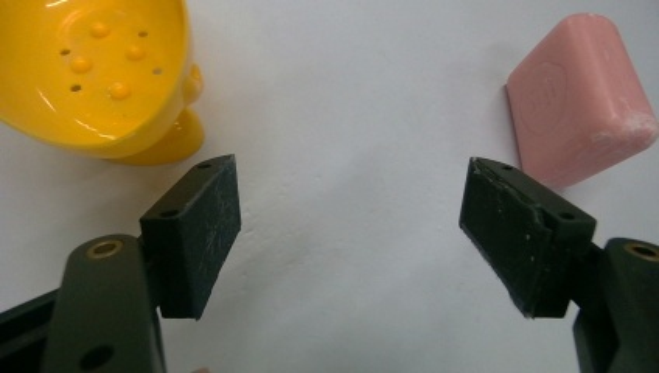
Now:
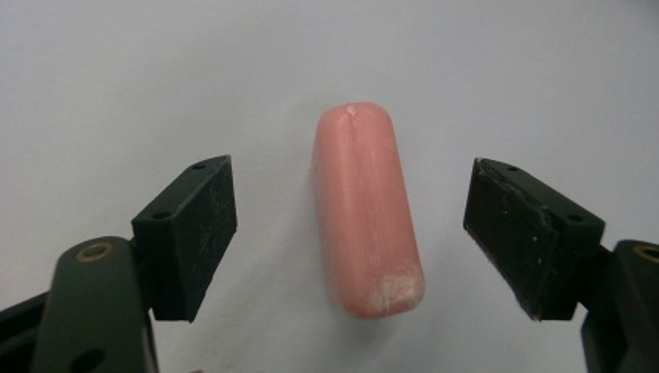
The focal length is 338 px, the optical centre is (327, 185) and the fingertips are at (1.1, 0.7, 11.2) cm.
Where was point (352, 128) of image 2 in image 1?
[591, 24]
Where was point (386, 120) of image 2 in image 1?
[614, 28]
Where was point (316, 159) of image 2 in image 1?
[532, 64]
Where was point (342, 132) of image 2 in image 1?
[584, 25]
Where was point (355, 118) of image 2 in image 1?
[593, 19]
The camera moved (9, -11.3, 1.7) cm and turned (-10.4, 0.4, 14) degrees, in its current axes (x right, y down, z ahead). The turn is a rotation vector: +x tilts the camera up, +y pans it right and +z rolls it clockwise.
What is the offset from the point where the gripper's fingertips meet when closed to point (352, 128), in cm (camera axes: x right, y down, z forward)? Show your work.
Match in image 1: (591, 24)
Lens distortion: small
With the camera's turn undone = (591, 24) rotated by (10.4, -0.4, -14) degrees = (561, -128)
Shift in y = -128 − 128 = -256 px
Pixels from centre = -128 − 185 = -313 px
Depth = (focal length × move down − pixels from centre × move ahead) ÷ shift = (338 × (-11.3) − (-313) × 1.7) ÷ (-256) = (-3819.4 − (-532.1)) ÷ (-256) = -3287.3 ÷ (-256) = 12.8 cm
Right of the camera = (x − centre x) × depth ÷ focal length = (352 − 327) × 12.8 ÷ 338 = 0.9 cm
Down from the camera = (y − centre y) × depth ÷ focal length = (128 − 185) × 12.8 ÷ 338 = -2.2 cm
From the fingertips = (right, down, depth) − fingertips = (0.9, -2.2, 12.8) − (1.1, 0.7, 11.2) = (-0.2, -2.9, 1.6) cm
If I closed now, would that point be between the fingertips? no
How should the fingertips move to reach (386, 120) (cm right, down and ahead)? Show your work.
Match in image 1: (614, 28)
Lens distortion: small
With the camera's turn undone = (614, 28) rotated by (10.4, -0.4, -14) degrees = (587, -130)
Shift in y = -130 − 120 = -250 px
Pixels from centre = -130 − 185 = -315 px
Depth = (focal length × move down − pixels from centre × move ahead) ÷ shift = (338 × (-11.3) − (-315) × 1.7) ÷ (-250) = (-3819.4 − (-535.5)) ÷ (-250) = -3283.9 ÷ (-250) = 13.1 cm
Right of the camera = (x − centre x) × depth ÷ focal length = (386 − 327) × 13.1 ÷ 338 = 2.3 cm
Down from the camera = (y − centre y) × depth ÷ focal length = (120 − 185) × 13.1 ÷ 338 = -2.5 cm
From the fingertips = (right, down, depth) − fingertips = (2.3, -2.5, 13.1) − (1.1, 0.7, 11.2) = (1.2, -3.2, 1.9) cm
If I closed now, would that point be between the fingertips? no
